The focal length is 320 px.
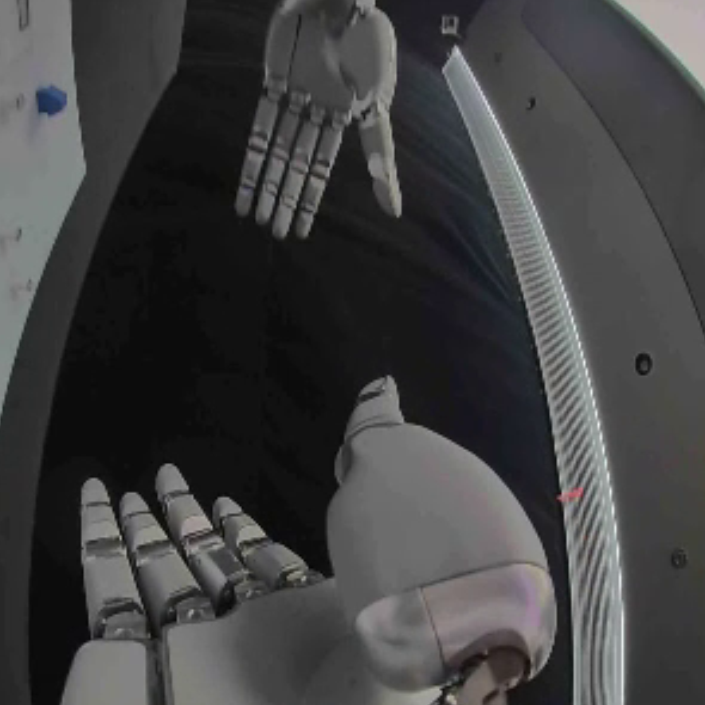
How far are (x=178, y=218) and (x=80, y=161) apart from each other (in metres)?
0.567

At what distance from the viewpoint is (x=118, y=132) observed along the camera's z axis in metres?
0.300

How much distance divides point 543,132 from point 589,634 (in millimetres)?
2098

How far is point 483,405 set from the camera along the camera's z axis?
103.9cm

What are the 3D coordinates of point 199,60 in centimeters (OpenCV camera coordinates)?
(-59.1, -97.4, 103.0)

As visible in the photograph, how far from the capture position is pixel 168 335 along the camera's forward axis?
618 mm

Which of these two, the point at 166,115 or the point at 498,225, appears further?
the point at 498,225

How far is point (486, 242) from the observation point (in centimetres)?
148.7

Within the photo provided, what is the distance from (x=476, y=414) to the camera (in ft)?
3.297

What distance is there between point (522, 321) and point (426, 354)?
704 millimetres

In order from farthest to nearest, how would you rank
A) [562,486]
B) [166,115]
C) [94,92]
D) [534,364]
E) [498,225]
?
[498,225] > [534,364] > [562,486] > [166,115] > [94,92]

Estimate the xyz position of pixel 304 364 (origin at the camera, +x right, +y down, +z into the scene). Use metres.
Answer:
(-0.114, 0.022, 0.758)

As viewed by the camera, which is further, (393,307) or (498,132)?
(498,132)

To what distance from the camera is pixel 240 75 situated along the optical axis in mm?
1094

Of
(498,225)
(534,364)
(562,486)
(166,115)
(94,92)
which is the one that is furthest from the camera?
(498,225)

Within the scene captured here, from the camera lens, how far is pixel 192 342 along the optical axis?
63.9 cm

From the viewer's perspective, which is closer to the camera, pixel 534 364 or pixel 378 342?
pixel 378 342

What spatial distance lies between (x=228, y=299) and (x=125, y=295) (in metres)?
0.240

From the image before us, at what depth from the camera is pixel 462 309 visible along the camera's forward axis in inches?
45.83

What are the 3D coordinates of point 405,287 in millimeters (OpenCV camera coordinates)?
(172, -170, 1040)

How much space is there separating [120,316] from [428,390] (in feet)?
2.685

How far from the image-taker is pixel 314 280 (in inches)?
34.19

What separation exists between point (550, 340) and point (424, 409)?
2.796 ft
